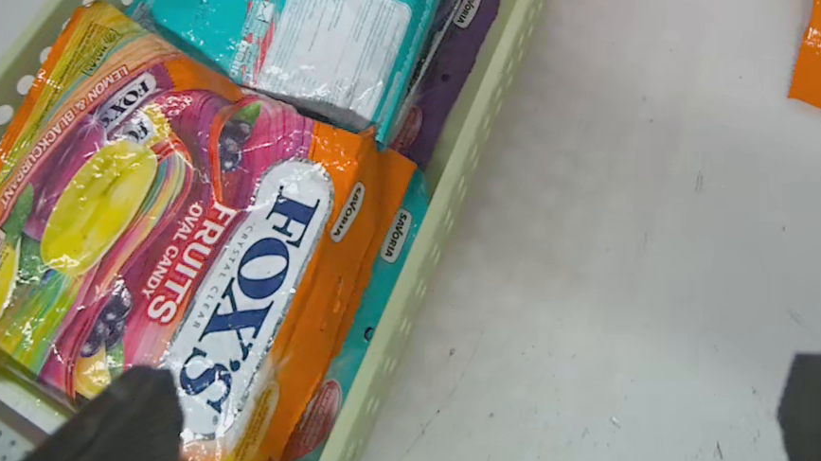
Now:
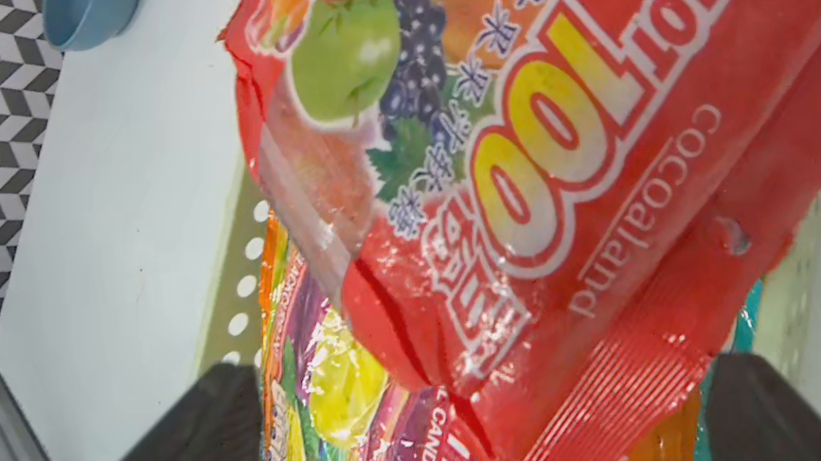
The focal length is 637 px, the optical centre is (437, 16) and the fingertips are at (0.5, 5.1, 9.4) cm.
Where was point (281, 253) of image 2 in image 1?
[43, 114]
